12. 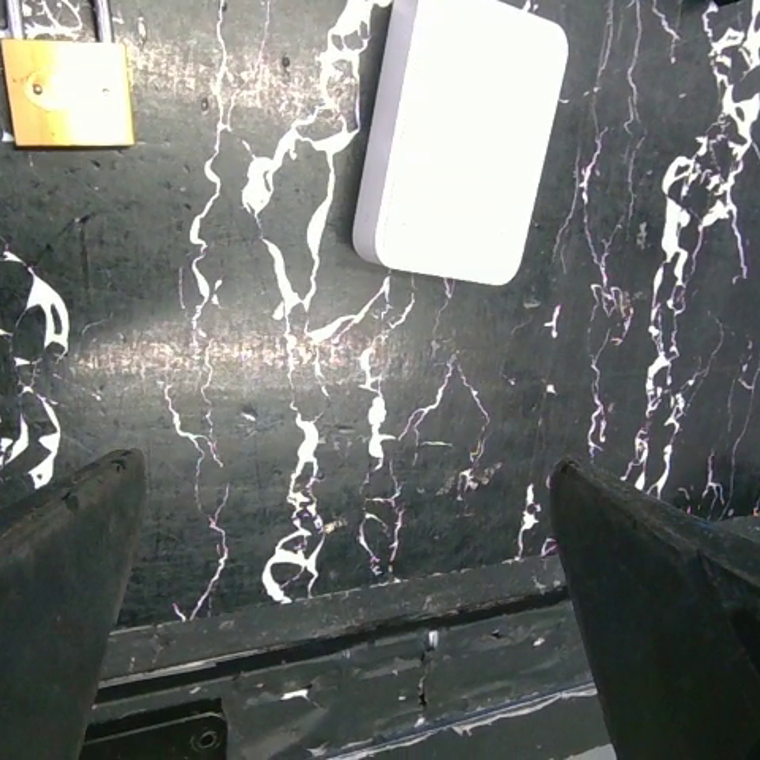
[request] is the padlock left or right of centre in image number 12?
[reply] left
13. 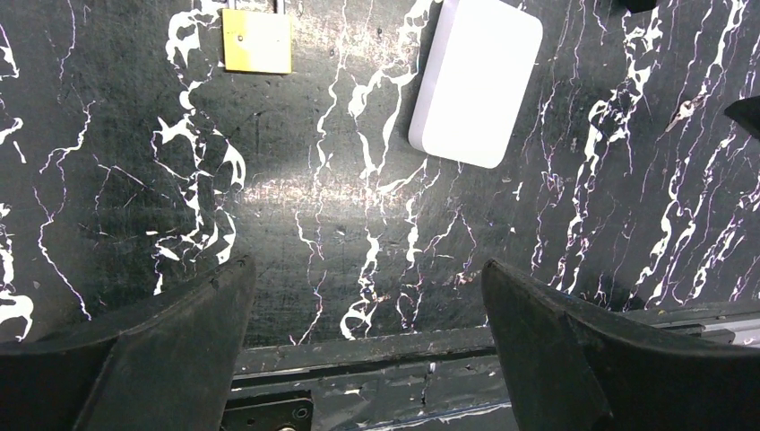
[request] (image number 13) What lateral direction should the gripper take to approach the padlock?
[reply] left
